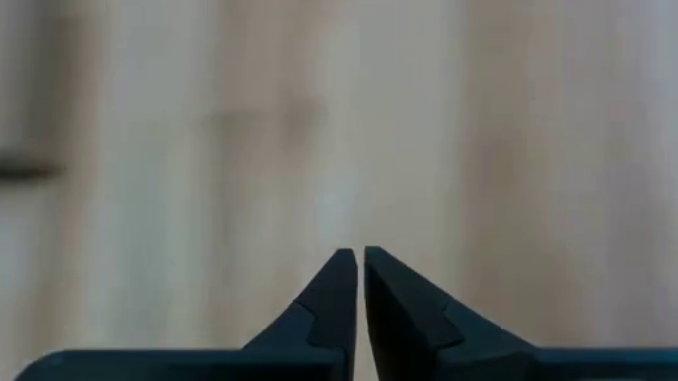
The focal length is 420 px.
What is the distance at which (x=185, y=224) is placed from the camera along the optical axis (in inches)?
10.75

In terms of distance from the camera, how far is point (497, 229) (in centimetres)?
24.8

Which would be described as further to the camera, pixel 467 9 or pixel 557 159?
pixel 467 9

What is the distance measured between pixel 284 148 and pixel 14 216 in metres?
0.204

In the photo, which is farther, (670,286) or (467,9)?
(467,9)

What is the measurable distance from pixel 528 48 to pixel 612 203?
10.4cm

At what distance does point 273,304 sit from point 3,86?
231mm

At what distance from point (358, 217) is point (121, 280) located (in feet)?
0.532

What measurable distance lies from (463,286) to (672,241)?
0.113 metres

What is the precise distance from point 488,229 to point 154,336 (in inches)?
8.52

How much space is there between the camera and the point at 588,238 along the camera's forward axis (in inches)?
9.48

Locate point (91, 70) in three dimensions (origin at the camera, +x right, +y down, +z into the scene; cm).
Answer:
(-18.5, -8.9, 30.4)

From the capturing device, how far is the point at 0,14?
0.270m

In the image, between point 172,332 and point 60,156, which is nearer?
point 172,332

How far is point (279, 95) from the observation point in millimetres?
282

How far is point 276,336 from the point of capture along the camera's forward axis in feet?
0.205

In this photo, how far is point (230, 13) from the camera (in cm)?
29.8

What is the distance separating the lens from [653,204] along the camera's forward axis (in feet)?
0.787

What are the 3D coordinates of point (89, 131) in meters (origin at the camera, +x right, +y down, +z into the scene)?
(-0.181, -0.042, 0.295)

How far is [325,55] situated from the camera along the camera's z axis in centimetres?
28.3

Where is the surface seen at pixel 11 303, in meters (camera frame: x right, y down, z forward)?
(-0.228, 0.079, 0.278)
